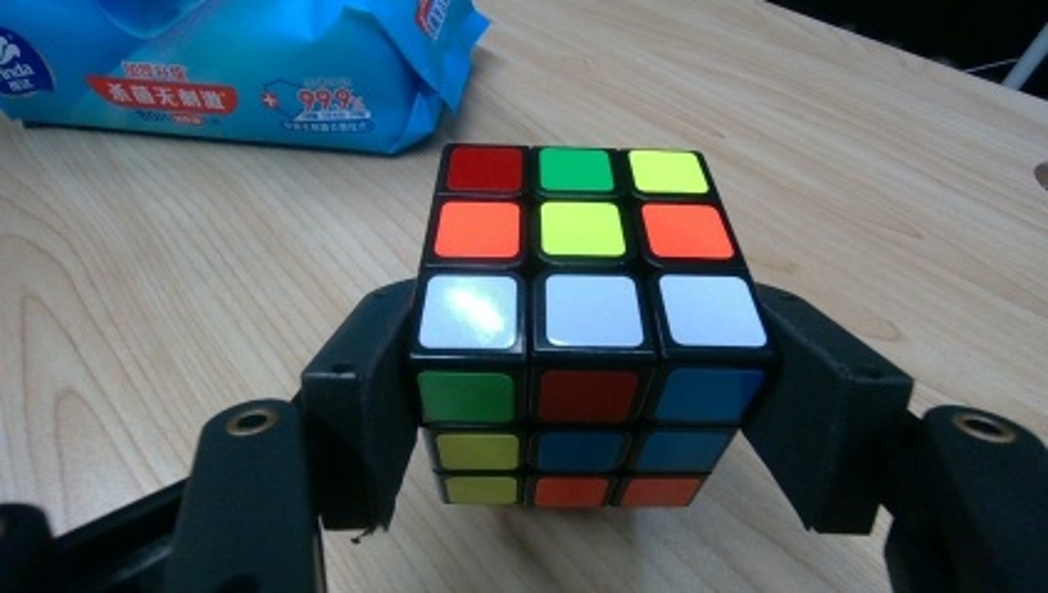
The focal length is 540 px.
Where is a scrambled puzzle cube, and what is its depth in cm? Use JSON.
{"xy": [594, 352], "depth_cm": 7.0}
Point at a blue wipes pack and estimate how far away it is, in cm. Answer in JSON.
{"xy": [337, 75], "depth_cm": 21.3}
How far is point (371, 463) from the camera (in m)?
0.067
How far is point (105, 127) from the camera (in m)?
0.241
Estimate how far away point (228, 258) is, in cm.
19.9
